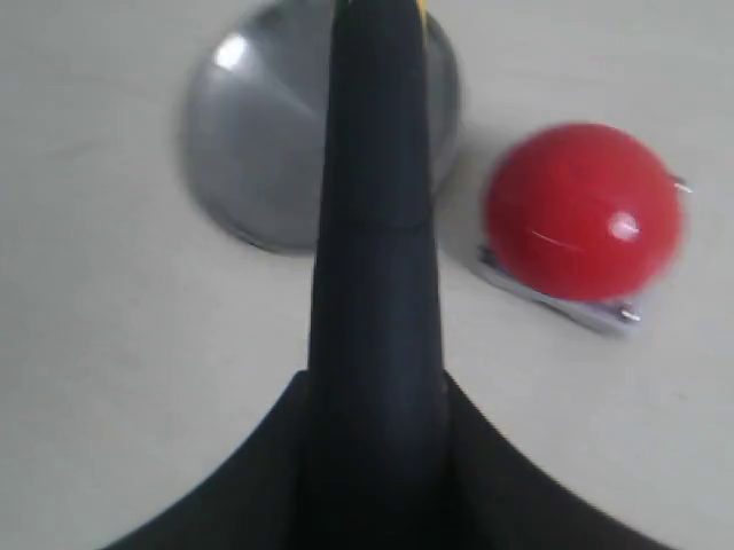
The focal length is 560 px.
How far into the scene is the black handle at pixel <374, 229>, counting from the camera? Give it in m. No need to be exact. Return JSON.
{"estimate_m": 0.09}
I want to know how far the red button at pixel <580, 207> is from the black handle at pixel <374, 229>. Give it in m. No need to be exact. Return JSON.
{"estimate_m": 0.19}
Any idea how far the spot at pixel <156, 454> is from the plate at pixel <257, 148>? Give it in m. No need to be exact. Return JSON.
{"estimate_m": 0.22}
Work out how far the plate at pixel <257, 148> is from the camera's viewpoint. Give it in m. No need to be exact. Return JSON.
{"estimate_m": 0.41}
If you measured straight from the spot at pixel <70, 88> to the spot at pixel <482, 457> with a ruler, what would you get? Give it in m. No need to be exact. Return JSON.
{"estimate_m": 0.53}
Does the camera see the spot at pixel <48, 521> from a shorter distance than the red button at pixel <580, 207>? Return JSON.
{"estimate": false}
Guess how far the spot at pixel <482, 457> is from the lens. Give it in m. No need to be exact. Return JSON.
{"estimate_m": 0.08}
